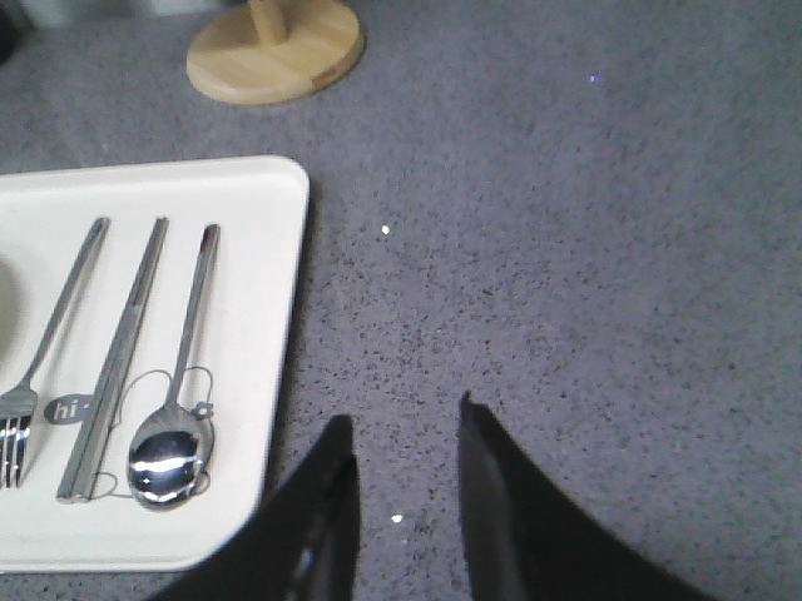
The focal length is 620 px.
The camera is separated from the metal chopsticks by 30.1 centimetres.
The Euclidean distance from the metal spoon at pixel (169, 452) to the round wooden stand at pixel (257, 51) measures 35.1 centimetres.
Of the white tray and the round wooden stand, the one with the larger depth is the round wooden stand.
